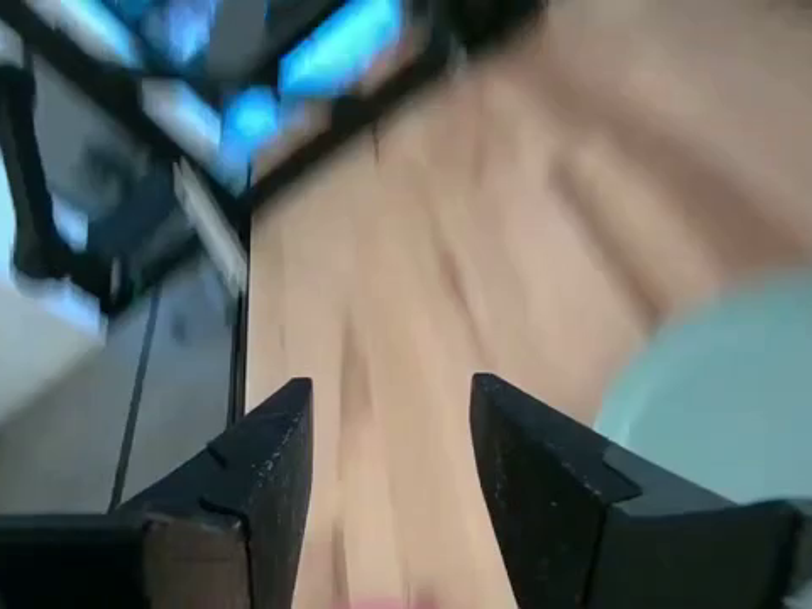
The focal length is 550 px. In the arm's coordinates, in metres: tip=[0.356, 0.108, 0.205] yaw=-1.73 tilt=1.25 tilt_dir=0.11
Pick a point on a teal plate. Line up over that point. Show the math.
Teal plate: pixel (755, 398)
Going straight down, the gripper lands: below the picture
Offset right in the picture ≈ 0.069 m
Offset up in the picture ≈ 0.088 m
Picture right, in the arm's axes = (cos(yaw), sin(yaw)) = (cos(-1.73), sin(-1.73)) = (-0.159, -0.987)
Picture up, in the arm's axes = (-sin(yaw), cos(yaw)) = (0.987, -0.159)
Move = offset right · picture right + offset up · picture up = 0.069 · (-0.159, -0.987) + 0.088 · (0.987, -0.159) = (0.076, -0.082) m
Target = tip + move = (0.356, 0.108) + (0.076, -0.082) = (0.432, 0.026) m
Distance to move = √(0.076² + (-0.082)²) = 0.112 m
Already lined up (within 0.02 m)? 0.112 ≥ 0.02, so no
